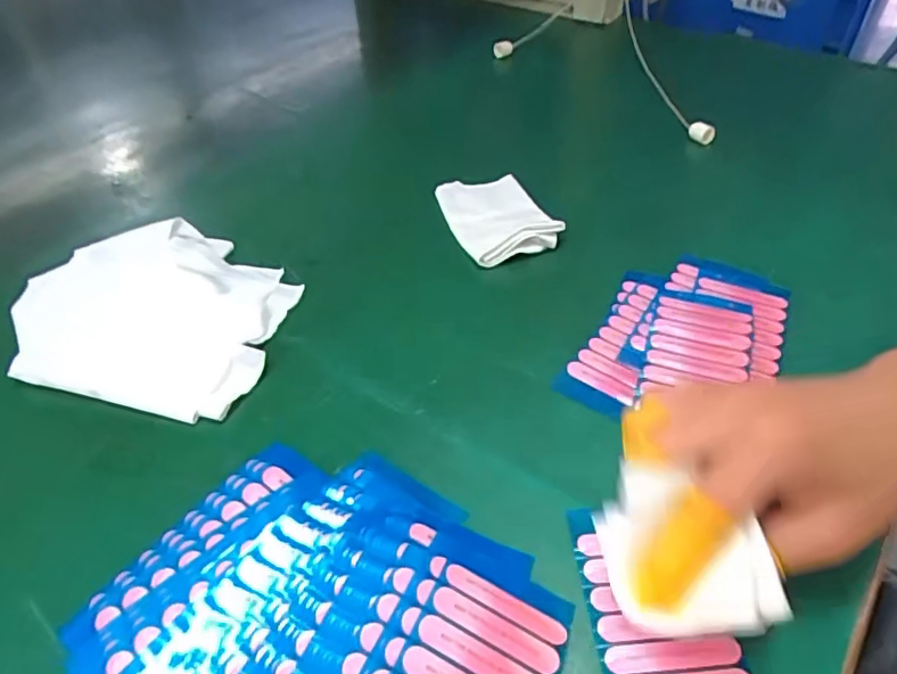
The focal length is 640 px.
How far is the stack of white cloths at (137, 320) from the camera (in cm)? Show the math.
Edge pixels: (11, 307), (293, 307)
Real size ≈ 17.5 cm
Size in the image = 293 − 11 = 282 px
Distance from the camera = focal length × real size / size in the image = 640 × 17.5 / 282 = 39.7 cm
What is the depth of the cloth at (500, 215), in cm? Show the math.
Edge pixels: (466, 253), (564, 222)
Real size ≈ 7.4 cm
Size in the image = √((564 − 466)² + (253 − 222)²) = 103 px
Distance from the camera = focal length × real size / size in the image = 640 × 7.4 / 103 = 46.0 cm
